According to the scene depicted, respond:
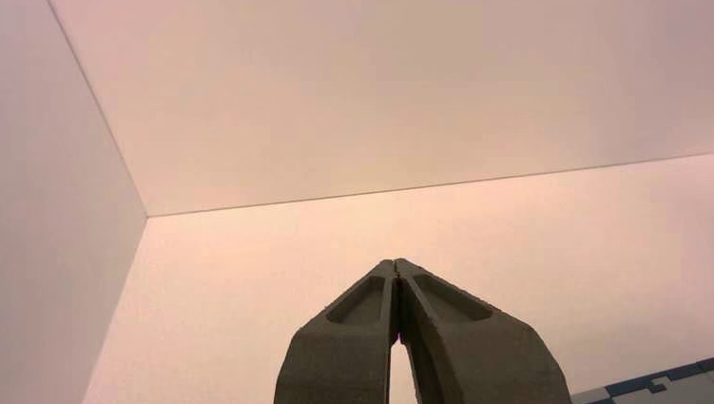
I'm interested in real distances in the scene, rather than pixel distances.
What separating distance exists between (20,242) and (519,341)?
48.8cm

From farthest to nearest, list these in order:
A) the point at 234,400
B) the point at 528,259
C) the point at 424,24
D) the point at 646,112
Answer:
the point at 646,112 > the point at 528,259 > the point at 424,24 > the point at 234,400

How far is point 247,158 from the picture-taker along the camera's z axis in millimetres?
636

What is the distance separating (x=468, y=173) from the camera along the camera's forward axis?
2.321 feet

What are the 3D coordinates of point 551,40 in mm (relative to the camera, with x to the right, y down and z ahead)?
(276, -229, 574)

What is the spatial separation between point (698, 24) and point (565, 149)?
24.8cm

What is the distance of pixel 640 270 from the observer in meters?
0.56

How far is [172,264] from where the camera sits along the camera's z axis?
0.61m

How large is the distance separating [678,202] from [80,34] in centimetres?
90.0

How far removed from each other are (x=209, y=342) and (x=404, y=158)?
0.39 m

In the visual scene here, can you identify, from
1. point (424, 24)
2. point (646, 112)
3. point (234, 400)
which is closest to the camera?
point (234, 400)

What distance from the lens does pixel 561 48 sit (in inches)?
22.96

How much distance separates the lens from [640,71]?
0.62m

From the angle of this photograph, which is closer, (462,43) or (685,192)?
(462,43)

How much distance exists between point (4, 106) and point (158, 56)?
0.583 ft

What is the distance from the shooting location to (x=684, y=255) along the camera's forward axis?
577 mm

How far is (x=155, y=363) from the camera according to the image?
49.3 cm

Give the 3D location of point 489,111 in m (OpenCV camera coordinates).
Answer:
(0.206, -0.141, 0.635)

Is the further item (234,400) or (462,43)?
(462,43)

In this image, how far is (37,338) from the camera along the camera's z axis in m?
0.41

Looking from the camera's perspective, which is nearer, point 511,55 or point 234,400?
point 234,400

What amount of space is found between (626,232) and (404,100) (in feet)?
1.29

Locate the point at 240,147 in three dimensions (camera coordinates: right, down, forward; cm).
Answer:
(-17.5, -8.1, 62.4)
